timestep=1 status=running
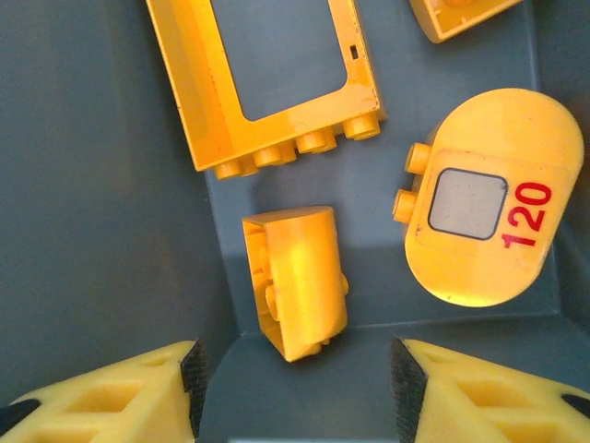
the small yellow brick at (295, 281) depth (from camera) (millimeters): 119
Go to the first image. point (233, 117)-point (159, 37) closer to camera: point (159, 37)
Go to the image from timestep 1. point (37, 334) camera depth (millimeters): 79
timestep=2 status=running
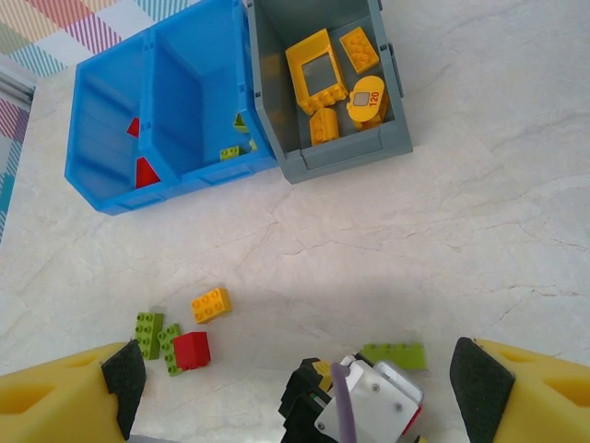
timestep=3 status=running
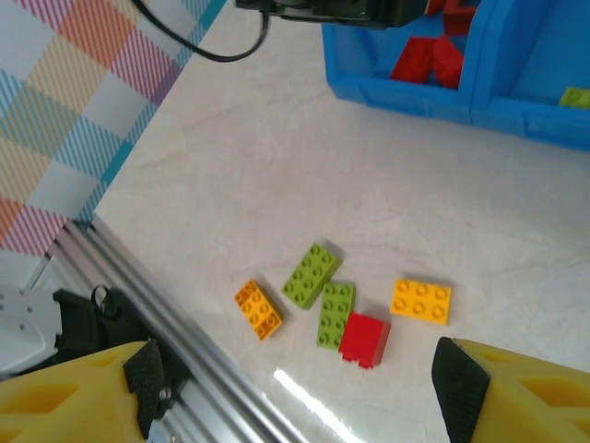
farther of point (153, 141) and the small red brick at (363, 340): point (153, 141)
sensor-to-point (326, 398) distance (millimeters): 346
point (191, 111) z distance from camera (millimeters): 579
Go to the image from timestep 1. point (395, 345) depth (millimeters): 88
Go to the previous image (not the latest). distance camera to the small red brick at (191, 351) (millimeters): 456
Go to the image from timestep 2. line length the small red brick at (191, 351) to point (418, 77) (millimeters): 453
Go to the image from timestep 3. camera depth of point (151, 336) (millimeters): 469
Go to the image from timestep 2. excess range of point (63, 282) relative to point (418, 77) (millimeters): 165
